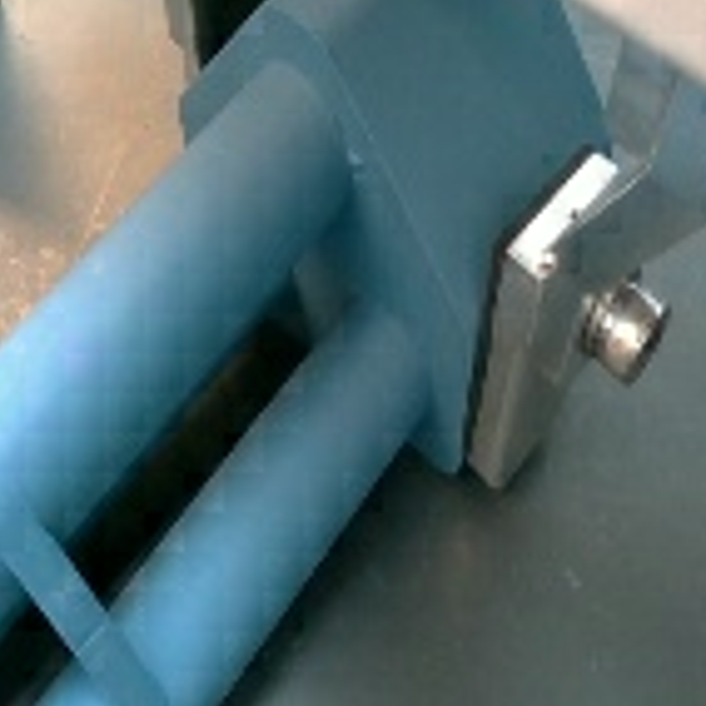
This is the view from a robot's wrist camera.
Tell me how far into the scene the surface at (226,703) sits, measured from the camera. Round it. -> Close to 5 inches.
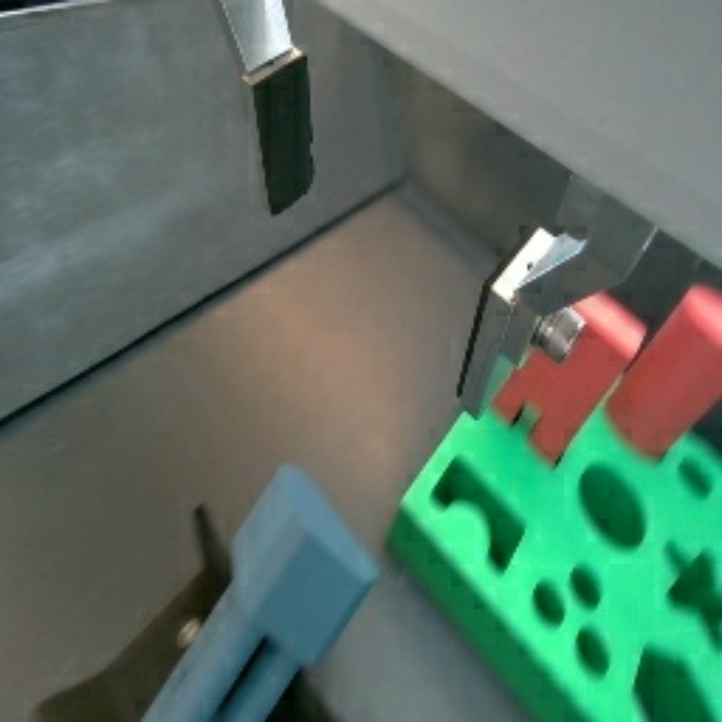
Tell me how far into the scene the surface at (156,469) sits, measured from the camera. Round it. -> Close to 13 inches.
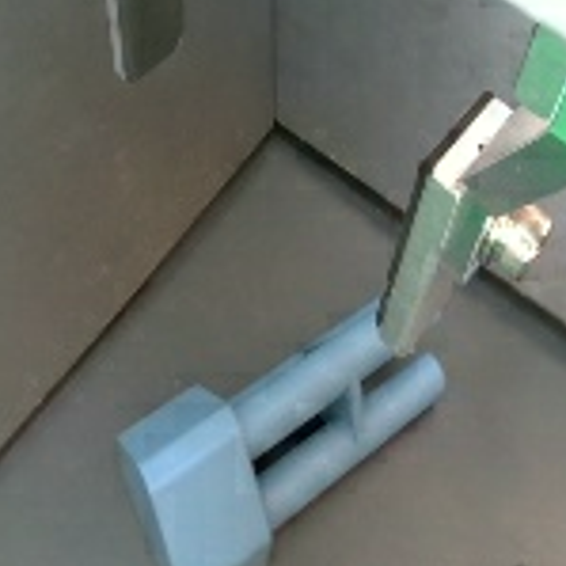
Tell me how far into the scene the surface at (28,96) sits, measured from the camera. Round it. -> Close to 11 inches.
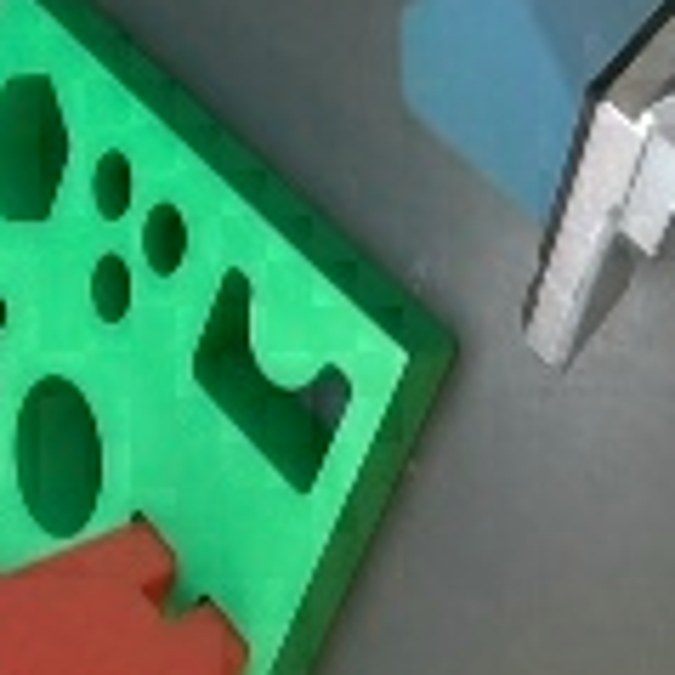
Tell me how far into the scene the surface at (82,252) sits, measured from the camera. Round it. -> Close to 14 inches.
